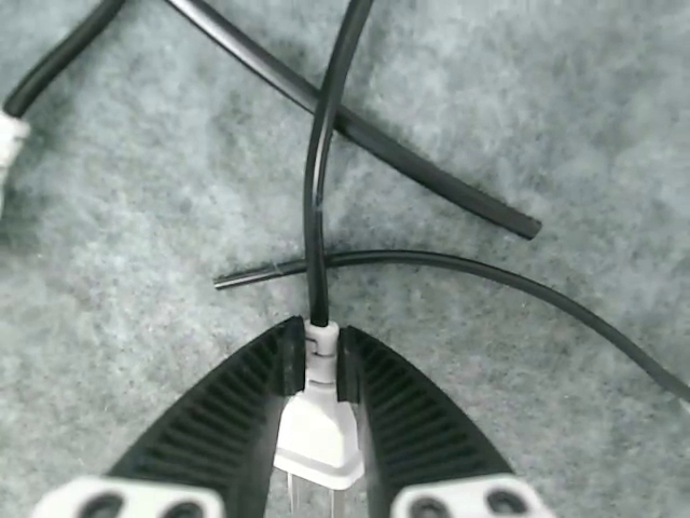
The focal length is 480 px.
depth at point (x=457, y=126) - 0.112 m
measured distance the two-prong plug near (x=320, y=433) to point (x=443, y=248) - 0.057 m
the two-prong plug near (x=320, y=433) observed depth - 0.125 m
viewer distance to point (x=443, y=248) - 0.121 m
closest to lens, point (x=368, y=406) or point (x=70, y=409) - Point (x=368, y=406)
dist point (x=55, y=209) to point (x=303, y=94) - 0.065 m
